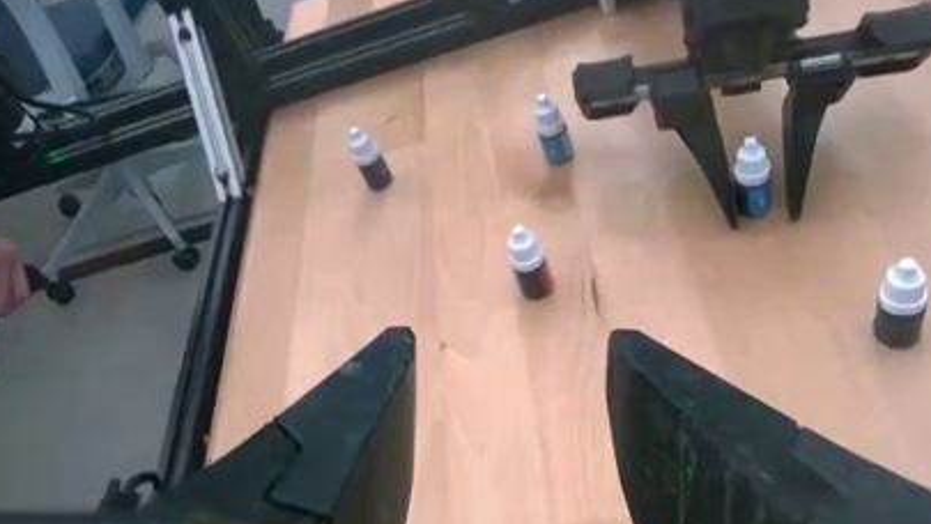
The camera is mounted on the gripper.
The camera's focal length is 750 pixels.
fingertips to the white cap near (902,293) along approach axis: 18.8 centimeters
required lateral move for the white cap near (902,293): right
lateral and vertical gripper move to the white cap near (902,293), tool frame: right 17.8 centimeters, down 7.0 centimeters
